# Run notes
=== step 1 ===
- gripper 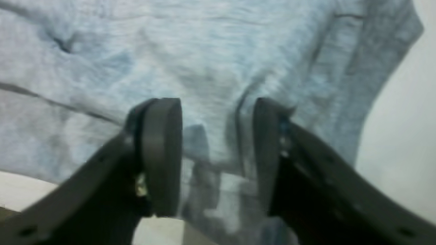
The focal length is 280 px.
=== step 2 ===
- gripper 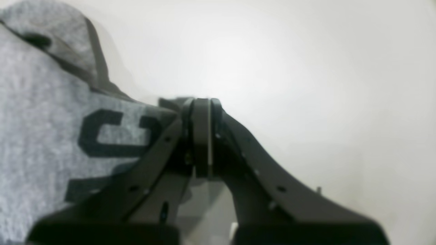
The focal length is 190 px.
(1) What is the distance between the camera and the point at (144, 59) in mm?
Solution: 109 mm
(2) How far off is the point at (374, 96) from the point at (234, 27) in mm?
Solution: 94 mm
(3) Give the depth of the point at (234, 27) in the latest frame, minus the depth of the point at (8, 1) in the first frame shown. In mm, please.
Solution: -114 mm
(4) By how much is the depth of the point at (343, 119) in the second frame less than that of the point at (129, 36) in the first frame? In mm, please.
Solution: 62 mm
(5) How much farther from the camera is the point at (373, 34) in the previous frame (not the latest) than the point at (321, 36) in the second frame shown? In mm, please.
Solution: 45 mm
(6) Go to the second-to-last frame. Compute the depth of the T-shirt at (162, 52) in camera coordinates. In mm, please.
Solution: 167 mm
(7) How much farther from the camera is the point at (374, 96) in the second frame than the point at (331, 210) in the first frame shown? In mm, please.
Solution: 50 mm
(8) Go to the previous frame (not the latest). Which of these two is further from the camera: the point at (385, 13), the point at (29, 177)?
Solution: the point at (29, 177)
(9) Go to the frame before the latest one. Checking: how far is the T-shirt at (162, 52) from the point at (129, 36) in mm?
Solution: 26 mm
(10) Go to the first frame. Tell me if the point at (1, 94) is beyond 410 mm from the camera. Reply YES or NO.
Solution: NO
